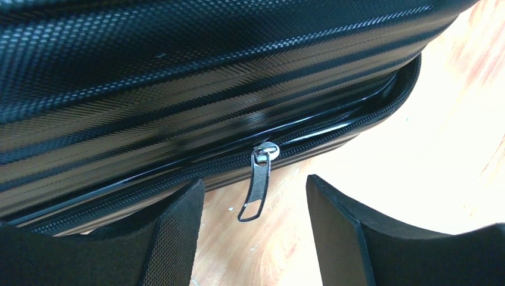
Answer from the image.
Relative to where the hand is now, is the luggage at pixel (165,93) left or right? left
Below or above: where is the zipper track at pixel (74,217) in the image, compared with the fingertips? below
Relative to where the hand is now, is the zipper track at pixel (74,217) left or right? left
